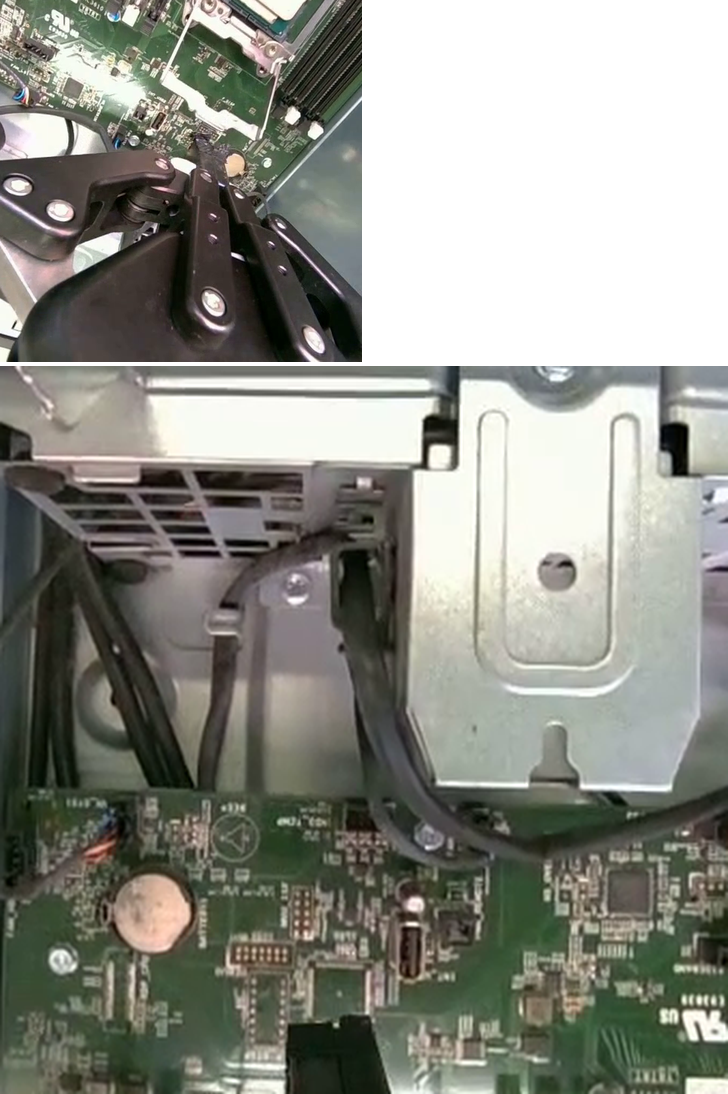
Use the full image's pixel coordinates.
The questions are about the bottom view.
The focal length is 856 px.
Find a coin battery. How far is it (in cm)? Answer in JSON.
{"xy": [153, 914], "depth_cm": 21.6}
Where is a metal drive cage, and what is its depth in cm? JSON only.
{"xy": [546, 547], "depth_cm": 14.0}
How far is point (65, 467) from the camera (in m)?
0.15
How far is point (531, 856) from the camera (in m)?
0.20
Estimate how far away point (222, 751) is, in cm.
23.8
